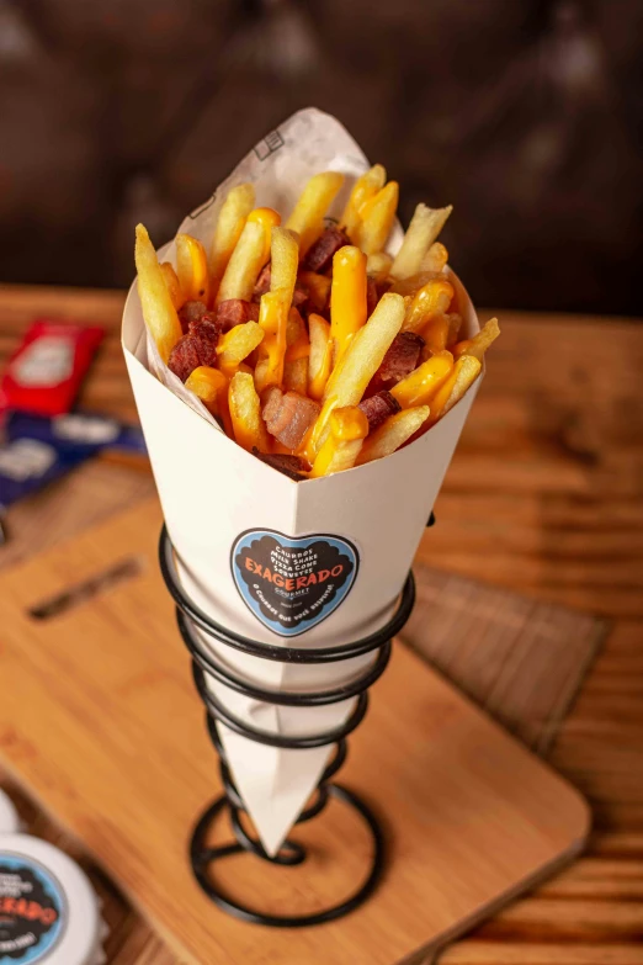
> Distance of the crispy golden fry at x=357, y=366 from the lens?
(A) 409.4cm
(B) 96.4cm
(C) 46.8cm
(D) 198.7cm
(C)
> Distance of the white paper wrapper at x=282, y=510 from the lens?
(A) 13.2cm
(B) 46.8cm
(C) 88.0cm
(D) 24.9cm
(B)
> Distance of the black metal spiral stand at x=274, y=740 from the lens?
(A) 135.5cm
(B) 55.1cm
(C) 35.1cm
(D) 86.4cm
(B)
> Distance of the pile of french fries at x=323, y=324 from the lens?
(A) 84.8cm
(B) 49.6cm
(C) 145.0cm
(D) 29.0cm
(B)
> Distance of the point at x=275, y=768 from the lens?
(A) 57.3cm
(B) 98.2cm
(A)
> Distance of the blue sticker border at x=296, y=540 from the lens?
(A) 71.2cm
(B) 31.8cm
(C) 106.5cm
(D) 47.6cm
(D)
